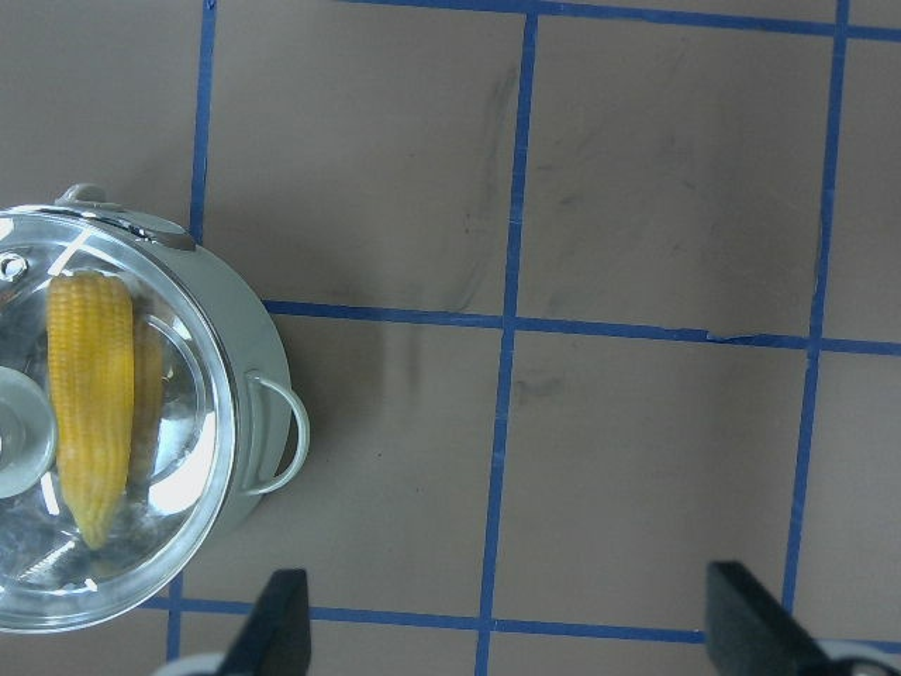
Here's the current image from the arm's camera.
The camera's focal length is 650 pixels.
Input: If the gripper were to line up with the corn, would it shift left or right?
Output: Confirmed: left.
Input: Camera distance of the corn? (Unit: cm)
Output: Maybe 39.6 cm.
